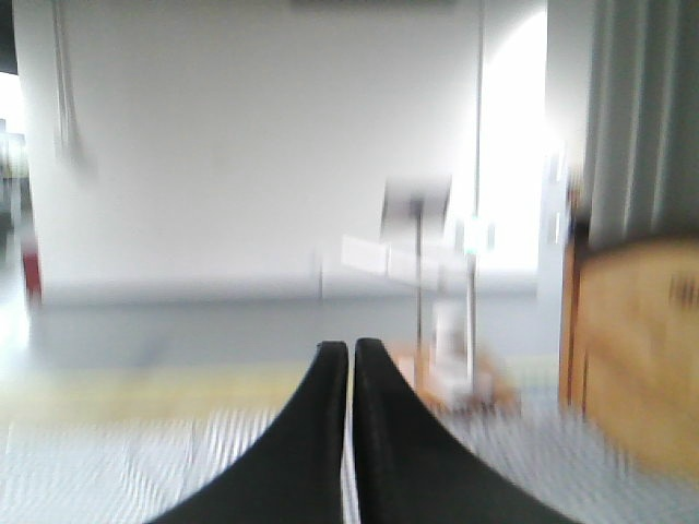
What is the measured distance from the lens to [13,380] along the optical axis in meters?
3.066

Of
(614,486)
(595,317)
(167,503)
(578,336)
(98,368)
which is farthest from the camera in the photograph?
(98,368)

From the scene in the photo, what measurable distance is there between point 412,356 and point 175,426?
32.97 inches

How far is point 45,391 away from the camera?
2920 millimetres

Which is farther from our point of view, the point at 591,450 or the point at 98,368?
the point at 98,368

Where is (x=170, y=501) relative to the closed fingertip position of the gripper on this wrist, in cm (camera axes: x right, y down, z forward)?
(-39.5, 53.7, 107.9)

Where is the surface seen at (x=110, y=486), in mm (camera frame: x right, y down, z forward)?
(-556, 563, 1264)

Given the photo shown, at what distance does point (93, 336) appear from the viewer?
3749 mm

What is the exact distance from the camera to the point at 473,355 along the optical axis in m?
1.842

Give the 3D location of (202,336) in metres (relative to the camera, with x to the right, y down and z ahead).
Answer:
(-1.014, 0.636, 3.715)

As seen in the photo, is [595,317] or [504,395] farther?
[504,395]

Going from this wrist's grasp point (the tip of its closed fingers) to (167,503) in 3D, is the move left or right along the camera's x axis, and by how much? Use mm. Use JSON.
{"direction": "left", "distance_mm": 400}

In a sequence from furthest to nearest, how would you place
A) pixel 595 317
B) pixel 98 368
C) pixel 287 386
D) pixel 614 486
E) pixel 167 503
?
pixel 98 368
pixel 287 386
pixel 595 317
pixel 167 503
pixel 614 486

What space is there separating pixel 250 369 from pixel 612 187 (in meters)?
2.360

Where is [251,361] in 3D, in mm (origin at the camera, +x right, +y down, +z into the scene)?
(-592, 707, 3247)

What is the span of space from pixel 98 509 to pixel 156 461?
0.622 feet

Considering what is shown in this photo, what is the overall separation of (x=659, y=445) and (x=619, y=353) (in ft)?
0.711

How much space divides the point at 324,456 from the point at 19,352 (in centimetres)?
407.7

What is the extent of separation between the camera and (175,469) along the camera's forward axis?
132.0cm

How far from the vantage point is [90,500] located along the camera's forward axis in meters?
1.217

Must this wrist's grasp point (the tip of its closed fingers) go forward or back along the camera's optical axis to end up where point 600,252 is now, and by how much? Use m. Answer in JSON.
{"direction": "forward", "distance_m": 1.205}

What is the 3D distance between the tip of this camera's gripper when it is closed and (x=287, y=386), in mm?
2885

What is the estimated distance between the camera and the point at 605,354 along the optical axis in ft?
4.554

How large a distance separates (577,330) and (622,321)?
0.307m

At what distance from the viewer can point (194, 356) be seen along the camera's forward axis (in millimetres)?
3363

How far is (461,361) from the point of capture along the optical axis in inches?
74.83

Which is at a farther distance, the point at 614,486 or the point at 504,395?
the point at 504,395
